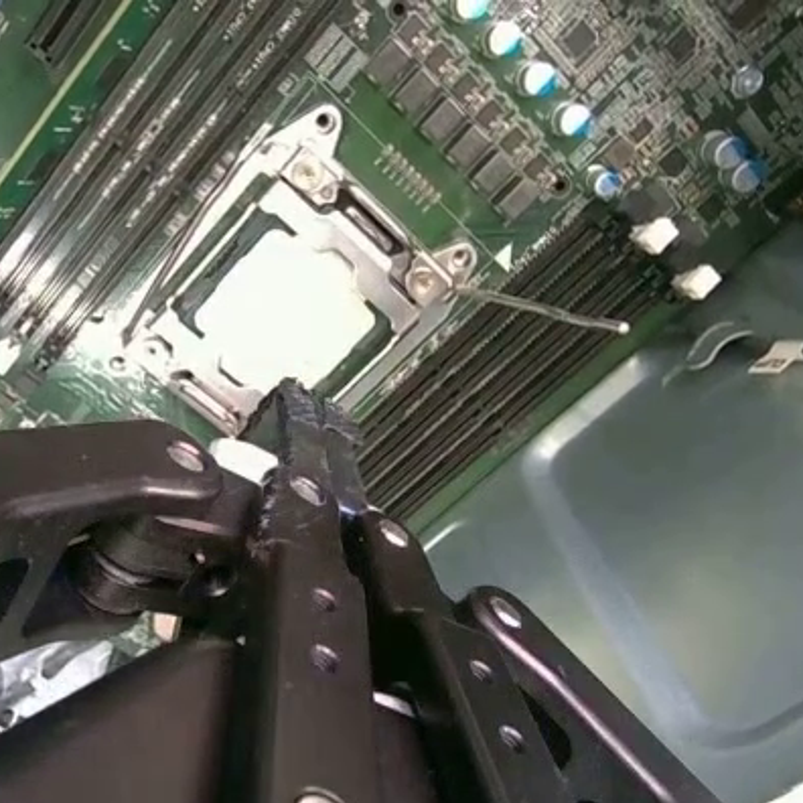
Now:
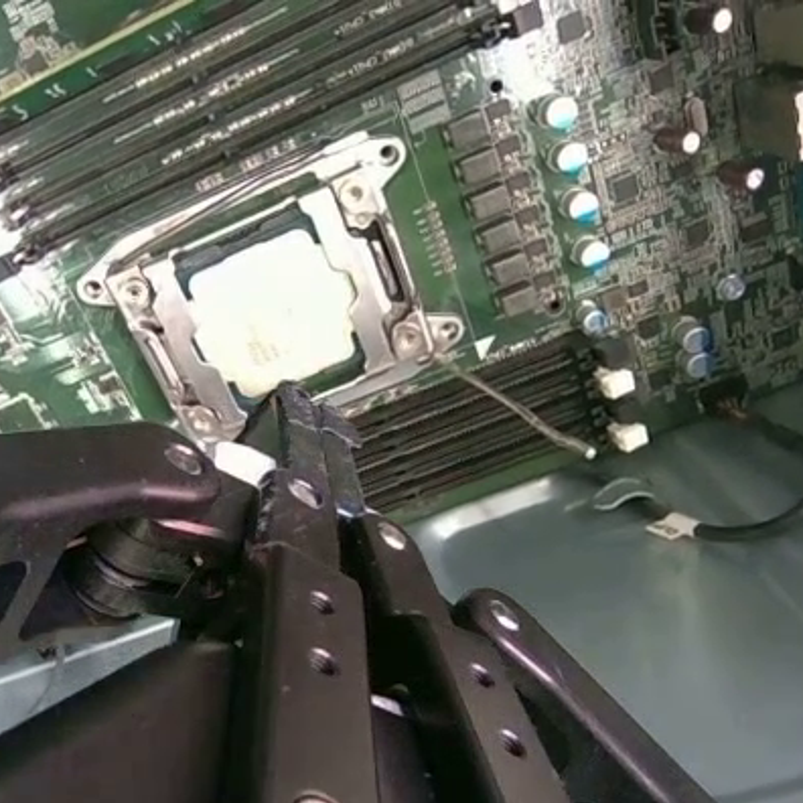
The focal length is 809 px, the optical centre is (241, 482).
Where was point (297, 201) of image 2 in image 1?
[258, 205]
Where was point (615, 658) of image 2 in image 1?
[756, 520]
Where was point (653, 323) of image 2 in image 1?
[676, 156]
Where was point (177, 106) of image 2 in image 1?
[116, 172]
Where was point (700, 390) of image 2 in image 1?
[764, 200]
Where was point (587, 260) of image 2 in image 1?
[568, 128]
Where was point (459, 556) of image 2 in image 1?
[569, 469]
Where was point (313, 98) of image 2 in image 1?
[231, 106]
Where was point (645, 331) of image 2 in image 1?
[671, 168]
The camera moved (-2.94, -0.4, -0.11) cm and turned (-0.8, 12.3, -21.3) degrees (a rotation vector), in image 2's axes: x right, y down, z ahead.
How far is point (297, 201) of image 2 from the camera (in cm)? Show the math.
Same point in image 1: (258, 205)
Lens distortion: small
With the camera's turn undone = (258, 205) rotated by (0.8, -12.3, 21.3) degrees = (190, 184)
Disparity in x = 190 - 297 = -107 px
Pixels from centre = 190 - 241 = -51 px
Depth = (focal length * move right - pixels from centre * move ahead) / disparity = (809 * (-2.94) - (-51) * (-0.11)) / (-107) = (-2378.46 - 5.61) / (-107) = -2384.07 / (-107) = 22.3 cm
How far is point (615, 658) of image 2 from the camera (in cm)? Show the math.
Same point in image 1: (756, 520)
Lens distortion: small
With the camera's turn undone = (756, 520) rotated by (0.8, -12.3, 21.3) degrees = (501, 642)
Disparity in x = 501 - 615 = -114 px
Pixels from centre = 501 - 241 = 260 px
Depth = (focal length * move right - pixels from centre * move ahead) / disparity = (809 * (-2.94) - 260 * (-0.11)) / (-114) = (-2378.46 - (-28.6)) / (-114) = -2349.86 / (-114) = 20.6 cm
